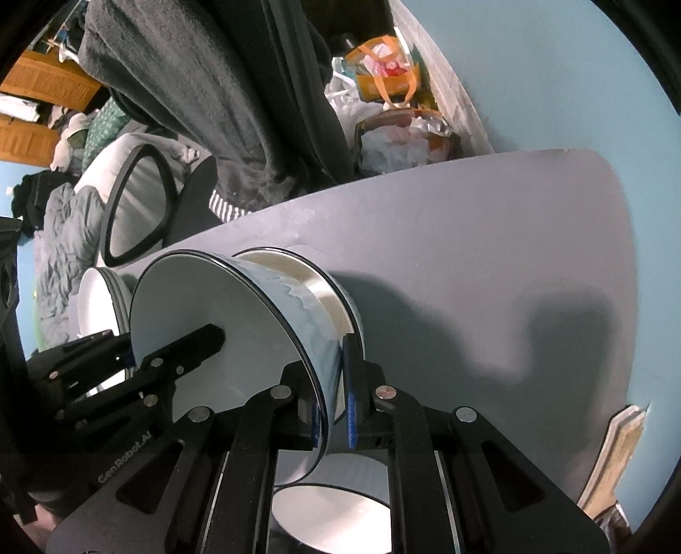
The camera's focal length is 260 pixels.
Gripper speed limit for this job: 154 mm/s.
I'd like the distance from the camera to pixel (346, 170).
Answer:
approximately 23.8 centimetres
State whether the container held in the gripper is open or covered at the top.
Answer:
Open
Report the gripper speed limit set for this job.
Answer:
The gripper speed limit is 154 mm/s.
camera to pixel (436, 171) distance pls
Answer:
approximately 16.8 centimetres
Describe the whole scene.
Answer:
A black gripper is holding the rim of a pale cup-like container over a grey table, with similar containers close by. Behind the table are a dark grey cloth, a chair, bags and a pile of fabric. The wall is light blue.
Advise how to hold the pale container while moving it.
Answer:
Grip the rim firmly but gently
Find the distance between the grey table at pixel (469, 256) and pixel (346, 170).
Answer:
approximately 14.1 centimetres
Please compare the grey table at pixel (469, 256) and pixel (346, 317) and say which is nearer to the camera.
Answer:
pixel (346, 317)
